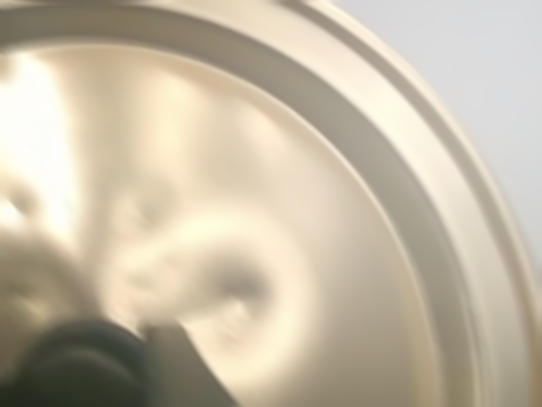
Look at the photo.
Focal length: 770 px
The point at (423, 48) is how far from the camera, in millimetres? 420mm
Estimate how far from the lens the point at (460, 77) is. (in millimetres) 421mm
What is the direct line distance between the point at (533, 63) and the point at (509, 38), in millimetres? 18mm
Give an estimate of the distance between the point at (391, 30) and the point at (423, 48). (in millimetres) 19mm
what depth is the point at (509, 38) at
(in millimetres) 428mm
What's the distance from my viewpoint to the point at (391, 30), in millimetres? 418mm
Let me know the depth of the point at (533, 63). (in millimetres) 428mm
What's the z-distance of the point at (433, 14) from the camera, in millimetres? 424mm
